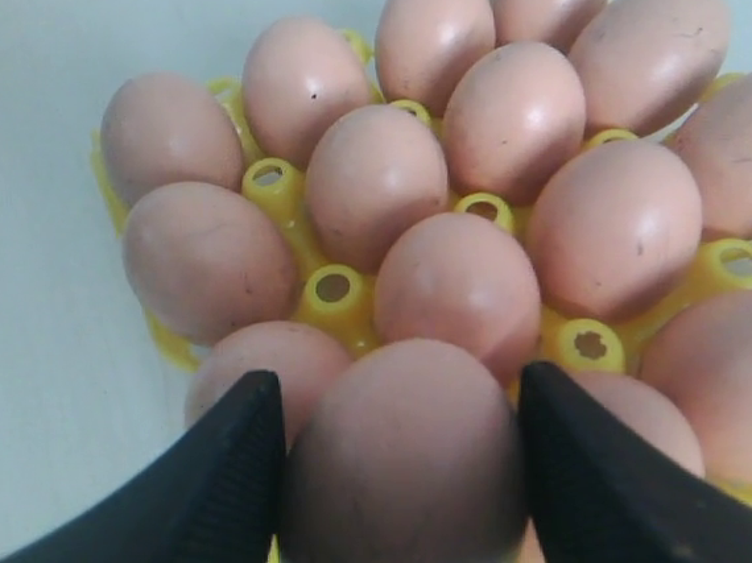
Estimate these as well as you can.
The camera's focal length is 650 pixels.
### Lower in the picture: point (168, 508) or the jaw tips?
point (168, 508)

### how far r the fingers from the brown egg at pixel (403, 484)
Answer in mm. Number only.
26

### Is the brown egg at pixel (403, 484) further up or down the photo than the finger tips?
down

